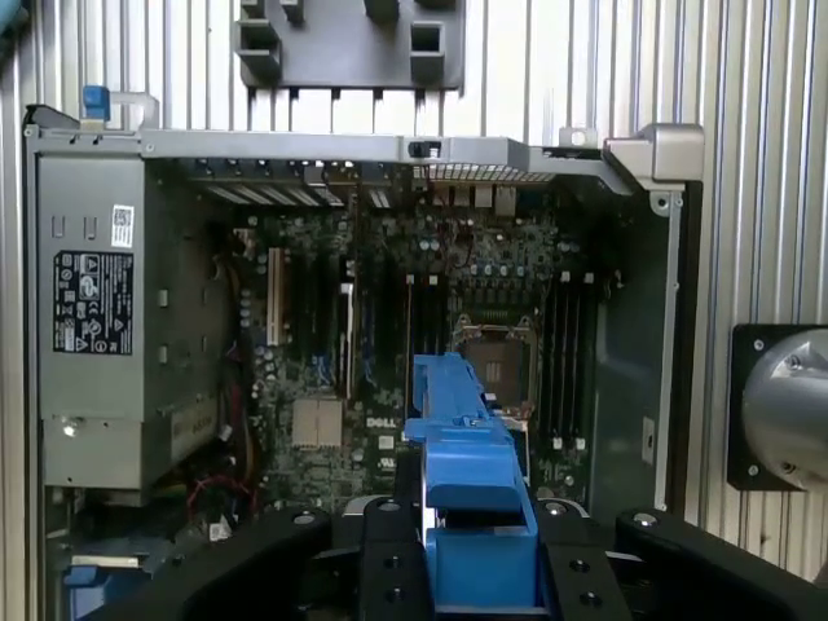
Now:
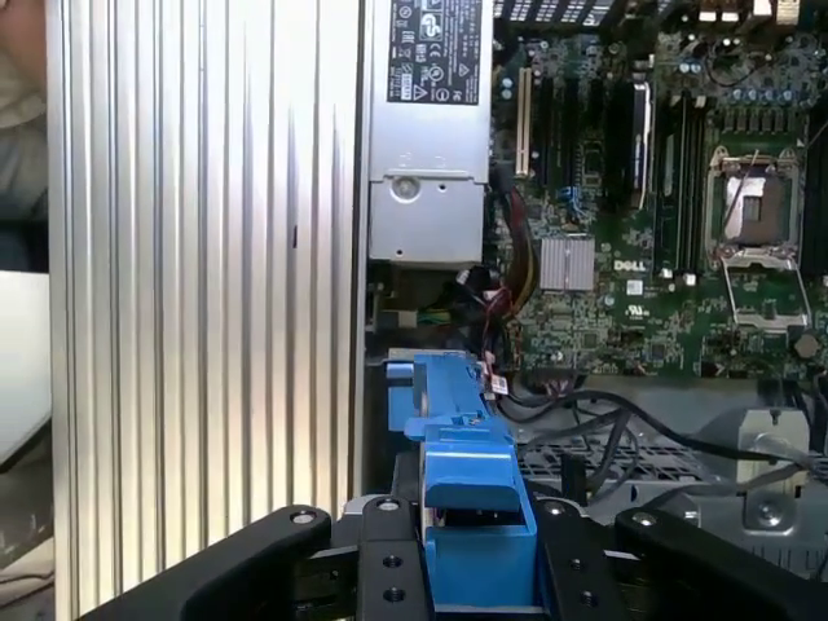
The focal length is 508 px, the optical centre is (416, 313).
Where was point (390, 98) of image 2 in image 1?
[55, 349]
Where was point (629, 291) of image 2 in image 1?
[381, 446]
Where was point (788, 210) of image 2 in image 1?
[527, 372]
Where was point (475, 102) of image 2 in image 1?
[129, 353]
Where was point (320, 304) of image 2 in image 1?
hidden
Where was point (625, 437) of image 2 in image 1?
hidden
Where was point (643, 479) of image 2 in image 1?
out of view
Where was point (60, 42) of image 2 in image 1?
out of view
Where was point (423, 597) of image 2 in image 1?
on the gripper
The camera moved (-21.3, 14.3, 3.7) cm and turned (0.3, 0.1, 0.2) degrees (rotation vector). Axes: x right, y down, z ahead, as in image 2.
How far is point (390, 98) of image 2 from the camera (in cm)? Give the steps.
Same point in image 1: (55, 349)
Lens distortion: small
Without the rotation = (55, 349) rotated by (-0.3, -0.1, -0.2) degrees = (54, 353)
Disparity in x = 54 - 390 = -336 px
Pixels from centre = 54 - 416 = -362 px
Depth = (focal length * move right - pixels from centre * move ahead) / disparity = (508 * (-21.3) - (-362) * 3.7) / (-336) = (-10820.4 - (-1339.4)) / (-336) = -9481 / (-336) = 28.2 cm
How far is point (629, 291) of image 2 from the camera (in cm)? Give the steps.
Same point in image 1: (381, 446)
Lens distortion: small
Without the rotation = (381, 446) rotated by (-0.3, -0.1, -0.2) degrees = (381, 449)
Disparity in x = 381 - 629 = -248 px
Pixels from centre = 381 - 416 = -35 px
Depth = (focal length * move right - pixels from centre * move ahead) / disparity = (508 * (-21.3) - (-35) * 3.7) / (-248) = (-10820.4 - (-129.5)) / (-248) = -10690.9 / (-248) = 43.1 cm
